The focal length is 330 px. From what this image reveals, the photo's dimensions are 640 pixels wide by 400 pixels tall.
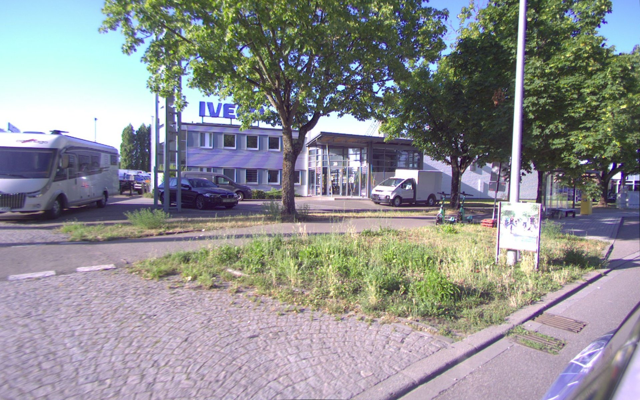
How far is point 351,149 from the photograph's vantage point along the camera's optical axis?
89.1ft

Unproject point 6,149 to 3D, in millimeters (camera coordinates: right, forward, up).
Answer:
(-9643, 10306, 1410)

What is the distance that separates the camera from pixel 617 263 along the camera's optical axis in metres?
7.13

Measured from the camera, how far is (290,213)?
11.5 meters

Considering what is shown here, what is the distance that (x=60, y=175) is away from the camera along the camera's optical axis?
10729mm

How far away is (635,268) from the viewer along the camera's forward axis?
670 cm

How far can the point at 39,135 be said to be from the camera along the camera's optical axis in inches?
418

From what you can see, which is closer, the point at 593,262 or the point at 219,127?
the point at 593,262

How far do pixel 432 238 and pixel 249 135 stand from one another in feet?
73.9

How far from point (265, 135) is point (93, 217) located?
63.0ft

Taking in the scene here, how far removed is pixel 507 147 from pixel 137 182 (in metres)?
27.0

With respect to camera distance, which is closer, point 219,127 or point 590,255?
point 590,255

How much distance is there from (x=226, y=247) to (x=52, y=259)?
276 centimetres

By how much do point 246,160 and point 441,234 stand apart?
2159 centimetres

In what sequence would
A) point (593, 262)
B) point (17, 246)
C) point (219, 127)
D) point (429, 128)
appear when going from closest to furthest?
point (17, 246)
point (593, 262)
point (429, 128)
point (219, 127)

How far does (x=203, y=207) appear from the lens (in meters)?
15.2

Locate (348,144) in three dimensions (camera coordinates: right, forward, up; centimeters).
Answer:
(268, 2736, 410)

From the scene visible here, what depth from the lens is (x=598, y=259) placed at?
7.07 meters

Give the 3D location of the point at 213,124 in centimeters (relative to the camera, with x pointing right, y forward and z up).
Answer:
(-855, 2759, 572)

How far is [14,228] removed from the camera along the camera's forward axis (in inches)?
328

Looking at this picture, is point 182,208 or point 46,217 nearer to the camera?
point 46,217

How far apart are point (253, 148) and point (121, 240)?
21.9m

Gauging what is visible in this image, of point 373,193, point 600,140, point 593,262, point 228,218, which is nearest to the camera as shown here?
point 593,262
